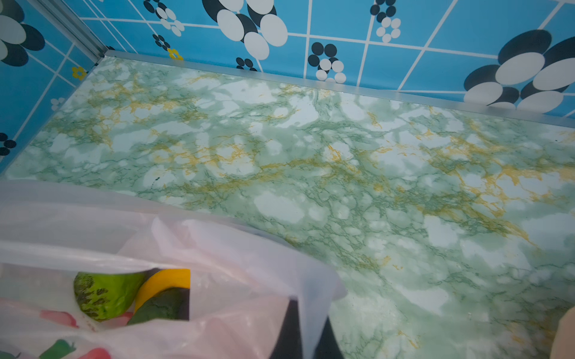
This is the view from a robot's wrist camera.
Q: Pixel (493, 201) is how far from the camera? Report lengths in cm. Format: JSON
A: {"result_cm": 30.1}
Q: camera to pixel (521, 289) distance pls
Report lengths in cm. Format: JSON
A: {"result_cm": 25.7}
Q: How far would I have to move to get from pixel (496, 211) to pixel (493, 201) in a straight line? Report lengths in cm. Format: JSON
A: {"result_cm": 1.5}
